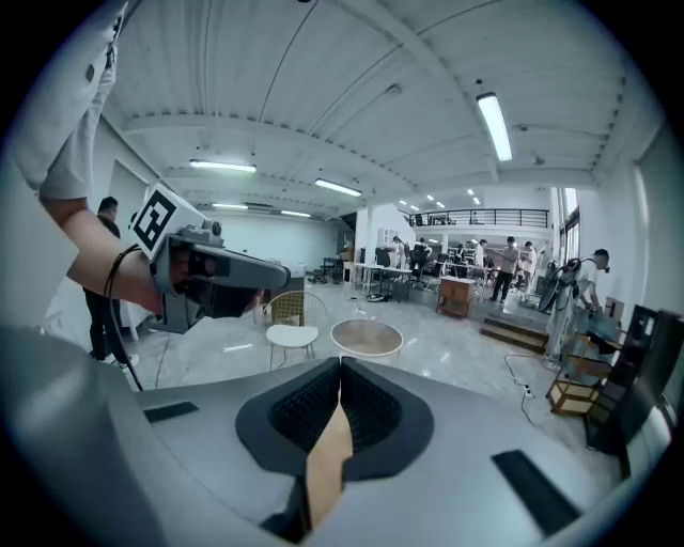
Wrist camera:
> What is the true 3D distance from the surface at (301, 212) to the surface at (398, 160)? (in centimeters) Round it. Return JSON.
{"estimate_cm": 384}
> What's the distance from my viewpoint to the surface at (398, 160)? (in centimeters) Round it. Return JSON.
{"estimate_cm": 256}
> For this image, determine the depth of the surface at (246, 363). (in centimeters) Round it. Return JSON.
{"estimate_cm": 135}
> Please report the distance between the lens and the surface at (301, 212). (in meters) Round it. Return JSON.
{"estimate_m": 5.47}
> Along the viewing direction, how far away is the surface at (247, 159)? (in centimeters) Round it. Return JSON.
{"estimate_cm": 247}
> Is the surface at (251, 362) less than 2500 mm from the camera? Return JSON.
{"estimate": true}
